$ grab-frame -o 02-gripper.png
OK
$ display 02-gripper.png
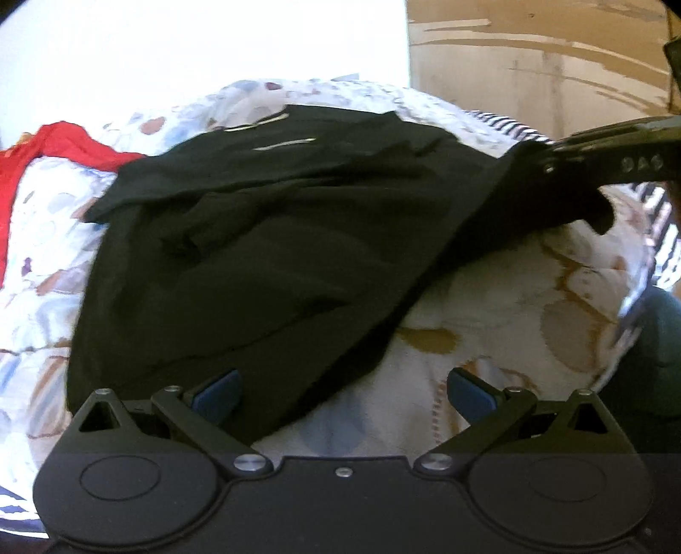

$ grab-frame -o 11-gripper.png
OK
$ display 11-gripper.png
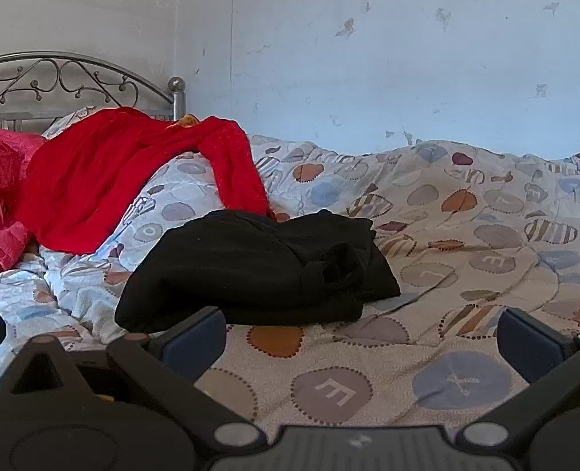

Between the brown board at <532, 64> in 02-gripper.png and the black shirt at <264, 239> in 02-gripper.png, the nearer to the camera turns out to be the black shirt.
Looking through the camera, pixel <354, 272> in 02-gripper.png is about 20.0 centimeters away.
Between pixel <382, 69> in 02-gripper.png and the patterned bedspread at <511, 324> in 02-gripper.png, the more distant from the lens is pixel <382, 69> in 02-gripper.png.
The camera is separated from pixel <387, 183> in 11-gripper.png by 76.9 centimeters.
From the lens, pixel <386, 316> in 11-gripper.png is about 35.8 centimeters away.
